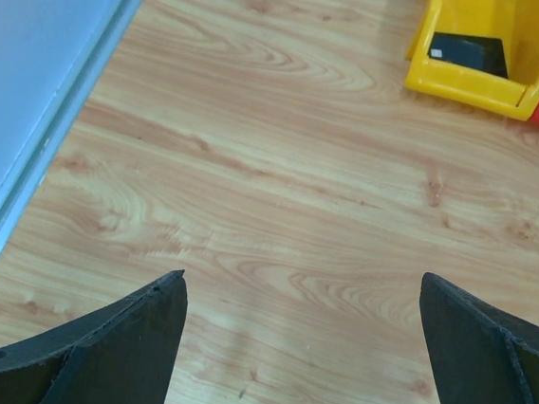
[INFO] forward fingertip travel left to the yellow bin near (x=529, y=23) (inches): 13
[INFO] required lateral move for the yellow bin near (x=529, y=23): right
